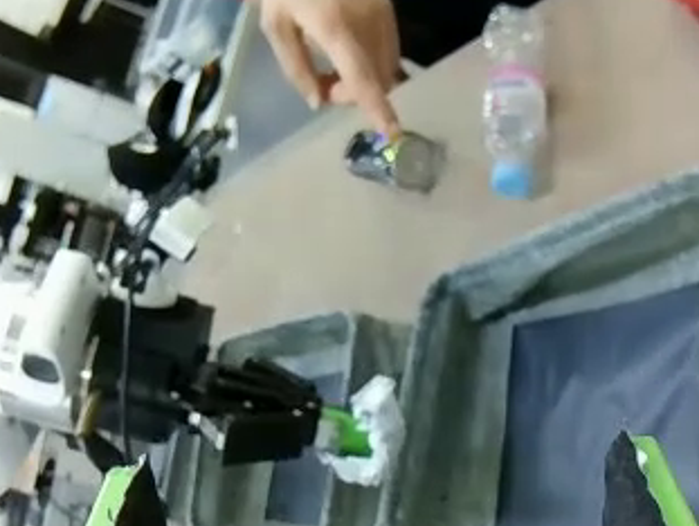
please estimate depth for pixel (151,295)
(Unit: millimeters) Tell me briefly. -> The z-distance from the camera to pixel (151,295) is 473 mm.
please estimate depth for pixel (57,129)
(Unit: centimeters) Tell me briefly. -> The camera is separated from pixel (57,129) by 451.8 cm.
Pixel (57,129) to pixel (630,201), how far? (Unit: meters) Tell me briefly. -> The distance of pixel (57,129) from pixel (630,201) is about 4.539 m.
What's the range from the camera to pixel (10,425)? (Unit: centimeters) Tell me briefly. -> The camera sees pixel (10,425) at a depth of 48.8 cm.
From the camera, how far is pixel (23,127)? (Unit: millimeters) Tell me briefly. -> The range from the camera to pixel (23,127) is 4430 mm.
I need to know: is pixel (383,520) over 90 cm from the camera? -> no
